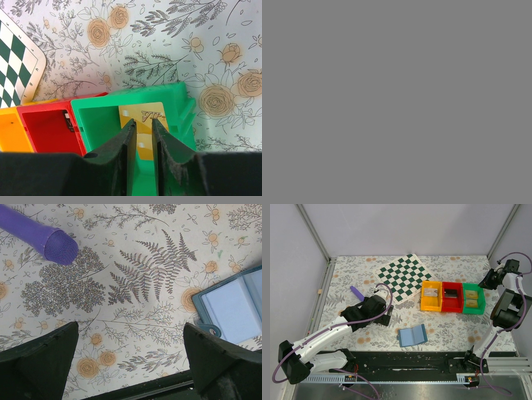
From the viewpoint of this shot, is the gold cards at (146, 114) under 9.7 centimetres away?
no

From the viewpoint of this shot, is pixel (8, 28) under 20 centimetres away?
no

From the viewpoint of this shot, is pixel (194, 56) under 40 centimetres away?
yes

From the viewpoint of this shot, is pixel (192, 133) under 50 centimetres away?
yes

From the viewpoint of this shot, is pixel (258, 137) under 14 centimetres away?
no

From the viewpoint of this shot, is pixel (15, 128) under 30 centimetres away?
no

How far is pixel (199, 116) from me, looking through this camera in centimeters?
From the lens, pixel (199, 116) is about 21.4 centimetres away.

